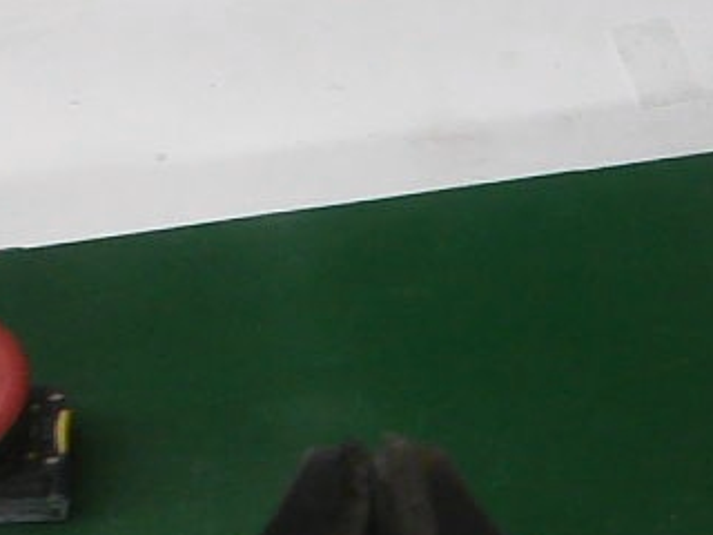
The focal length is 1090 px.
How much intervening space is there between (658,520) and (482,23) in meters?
0.256

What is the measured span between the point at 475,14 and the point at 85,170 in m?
0.188

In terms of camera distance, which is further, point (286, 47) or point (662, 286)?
point (286, 47)

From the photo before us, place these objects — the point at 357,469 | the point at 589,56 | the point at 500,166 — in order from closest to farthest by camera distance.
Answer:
the point at 357,469 < the point at 500,166 < the point at 589,56

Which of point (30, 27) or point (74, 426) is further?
point (30, 27)

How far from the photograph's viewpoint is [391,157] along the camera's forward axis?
1.504 feet

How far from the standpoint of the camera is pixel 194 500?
1.050ft

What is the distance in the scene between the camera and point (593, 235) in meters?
0.367

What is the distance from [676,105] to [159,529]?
0.960 feet

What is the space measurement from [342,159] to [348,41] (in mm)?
63

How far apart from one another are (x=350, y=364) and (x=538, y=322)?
0.205 feet

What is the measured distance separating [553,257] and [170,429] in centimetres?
13.6

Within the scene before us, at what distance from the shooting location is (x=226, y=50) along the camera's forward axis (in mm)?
481

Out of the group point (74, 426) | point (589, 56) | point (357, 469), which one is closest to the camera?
point (357, 469)

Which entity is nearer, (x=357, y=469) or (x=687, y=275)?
(x=357, y=469)

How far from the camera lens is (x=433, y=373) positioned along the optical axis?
13.46 inches

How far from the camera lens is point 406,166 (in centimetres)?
45.6

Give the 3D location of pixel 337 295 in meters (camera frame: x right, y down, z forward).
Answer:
(-0.006, 0.009, 0.354)

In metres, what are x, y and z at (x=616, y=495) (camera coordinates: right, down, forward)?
(0.077, 0.068, 0.325)

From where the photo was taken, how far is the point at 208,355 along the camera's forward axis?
34.2cm

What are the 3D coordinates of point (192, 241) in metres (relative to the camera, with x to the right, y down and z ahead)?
(-0.054, -0.008, 0.360)

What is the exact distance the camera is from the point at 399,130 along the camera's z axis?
465 mm

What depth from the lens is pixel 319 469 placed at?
0.358 feet
